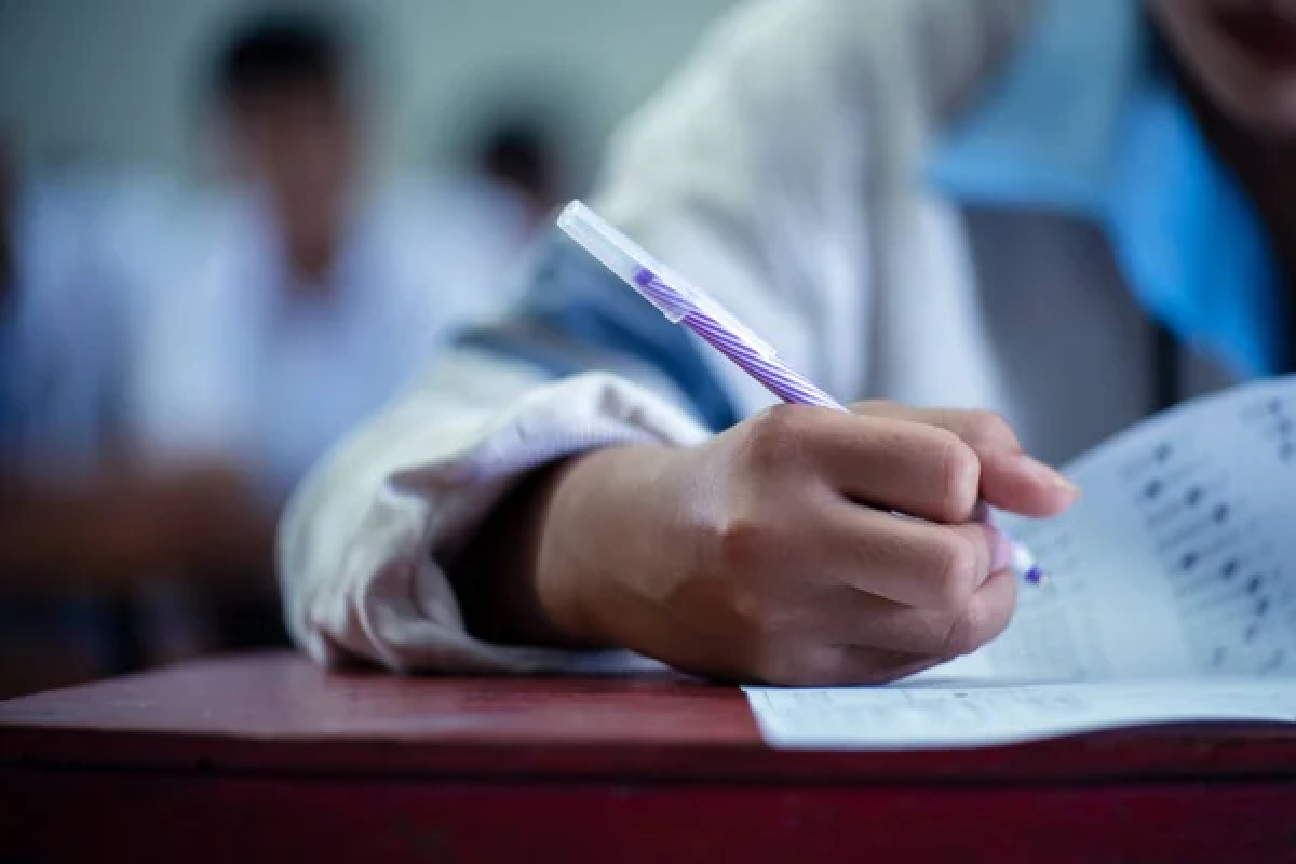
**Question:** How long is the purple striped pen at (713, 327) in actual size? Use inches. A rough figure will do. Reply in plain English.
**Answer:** The object referred to as the purple striped pen at (713, 327) is roughly 5 inches long.

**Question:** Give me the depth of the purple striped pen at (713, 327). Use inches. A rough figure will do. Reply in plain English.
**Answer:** The estimated depth of the purple striped pen at (713, 327) from the camera is 20 inches.

